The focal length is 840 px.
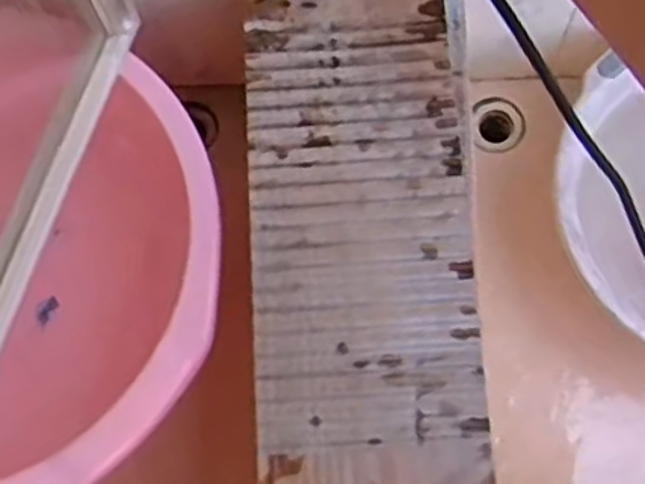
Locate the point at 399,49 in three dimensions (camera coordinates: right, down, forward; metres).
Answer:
(0.061, -0.153, 0.663)

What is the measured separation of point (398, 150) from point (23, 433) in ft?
1.532

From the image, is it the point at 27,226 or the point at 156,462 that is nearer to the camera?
the point at 27,226

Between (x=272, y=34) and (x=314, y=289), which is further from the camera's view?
(x=272, y=34)

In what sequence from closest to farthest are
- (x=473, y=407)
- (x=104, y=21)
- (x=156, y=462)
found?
(x=473, y=407) → (x=104, y=21) → (x=156, y=462)

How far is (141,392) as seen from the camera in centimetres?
63.3

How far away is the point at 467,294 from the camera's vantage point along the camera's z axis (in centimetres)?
59.9

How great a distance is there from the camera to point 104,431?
2.040ft

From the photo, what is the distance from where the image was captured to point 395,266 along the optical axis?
614 mm

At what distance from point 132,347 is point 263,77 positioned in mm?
342

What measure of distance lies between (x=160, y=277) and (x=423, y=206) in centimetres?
33.6

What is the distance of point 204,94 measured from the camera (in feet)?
2.963

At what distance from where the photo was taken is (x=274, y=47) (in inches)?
26.56

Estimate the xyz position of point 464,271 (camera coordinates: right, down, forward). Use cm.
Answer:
(10.3, 2.1, 60.6)

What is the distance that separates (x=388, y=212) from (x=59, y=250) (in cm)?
36.1

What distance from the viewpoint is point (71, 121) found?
646mm

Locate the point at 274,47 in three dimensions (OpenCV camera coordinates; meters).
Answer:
(-0.038, -0.155, 0.675)

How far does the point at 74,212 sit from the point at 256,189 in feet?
0.843

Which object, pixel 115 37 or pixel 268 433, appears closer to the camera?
pixel 268 433

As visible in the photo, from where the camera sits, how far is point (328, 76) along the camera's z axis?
66.4 centimetres

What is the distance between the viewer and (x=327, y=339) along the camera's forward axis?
1.977 feet

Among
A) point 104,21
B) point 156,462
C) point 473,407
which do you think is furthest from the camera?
point 156,462

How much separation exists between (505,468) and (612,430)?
0.106 metres
